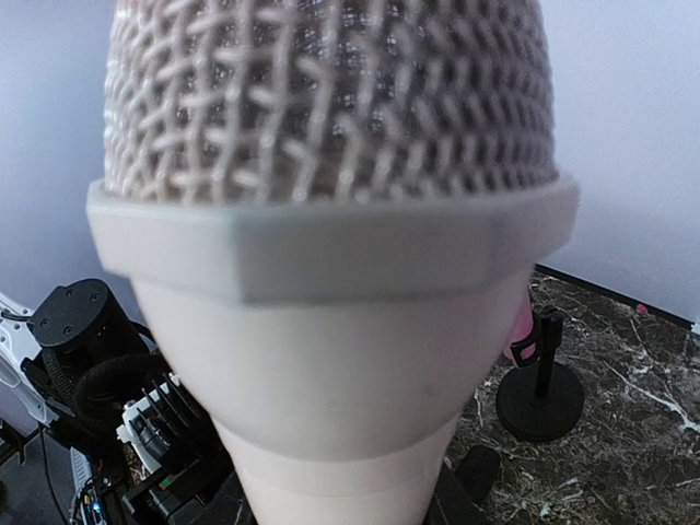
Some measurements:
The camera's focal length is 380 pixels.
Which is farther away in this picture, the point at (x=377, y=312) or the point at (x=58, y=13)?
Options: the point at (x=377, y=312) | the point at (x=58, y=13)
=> the point at (x=58, y=13)
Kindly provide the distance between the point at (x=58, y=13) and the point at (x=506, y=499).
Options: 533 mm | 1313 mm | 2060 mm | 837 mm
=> 837 mm
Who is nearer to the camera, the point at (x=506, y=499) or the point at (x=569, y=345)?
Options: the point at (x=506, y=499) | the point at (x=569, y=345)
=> the point at (x=506, y=499)
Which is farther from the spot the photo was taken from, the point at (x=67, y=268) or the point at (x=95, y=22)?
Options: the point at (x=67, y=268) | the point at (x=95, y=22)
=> the point at (x=67, y=268)
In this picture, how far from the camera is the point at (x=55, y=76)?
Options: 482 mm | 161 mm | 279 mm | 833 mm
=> 482 mm
